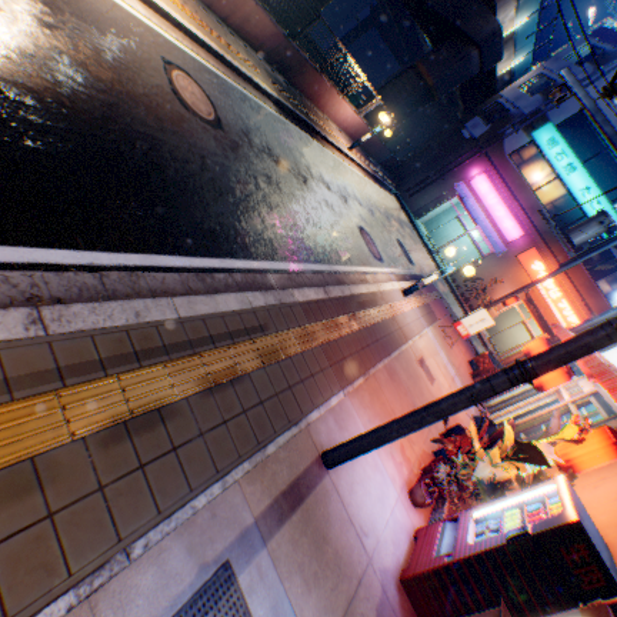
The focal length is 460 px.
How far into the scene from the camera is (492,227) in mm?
27870

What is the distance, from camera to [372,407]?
7399 millimetres

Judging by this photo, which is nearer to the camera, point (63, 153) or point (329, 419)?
point (63, 153)

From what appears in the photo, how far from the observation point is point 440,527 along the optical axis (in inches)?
244

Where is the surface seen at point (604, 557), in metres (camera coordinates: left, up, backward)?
(-2.98, -2.46, -4.91)

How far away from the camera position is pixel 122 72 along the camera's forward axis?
20.2ft

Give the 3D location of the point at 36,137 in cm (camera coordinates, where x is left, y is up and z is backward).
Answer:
(257, 163, -418)

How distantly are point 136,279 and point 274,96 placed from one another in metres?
10.2

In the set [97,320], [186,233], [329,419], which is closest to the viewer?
[97,320]

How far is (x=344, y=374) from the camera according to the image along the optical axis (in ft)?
23.3

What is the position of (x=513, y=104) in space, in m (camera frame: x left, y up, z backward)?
(-12.98, 12.92, -27.38)

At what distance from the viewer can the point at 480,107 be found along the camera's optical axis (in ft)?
96.8

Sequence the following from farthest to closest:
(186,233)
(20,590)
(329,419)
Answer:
(329,419) → (186,233) → (20,590)

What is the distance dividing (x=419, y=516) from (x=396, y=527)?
0.92 metres

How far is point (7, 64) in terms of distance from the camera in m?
4.29

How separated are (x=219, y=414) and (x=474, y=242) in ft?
89.7

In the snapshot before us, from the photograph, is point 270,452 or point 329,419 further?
point 329,419

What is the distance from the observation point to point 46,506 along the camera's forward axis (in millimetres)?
2699

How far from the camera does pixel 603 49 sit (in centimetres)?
2520

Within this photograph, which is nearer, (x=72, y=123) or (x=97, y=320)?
(x=97, y=320)

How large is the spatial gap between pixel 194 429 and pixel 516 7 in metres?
27.7

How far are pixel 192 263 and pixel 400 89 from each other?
23826 millimetres

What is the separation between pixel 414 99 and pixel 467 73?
3.50 meters
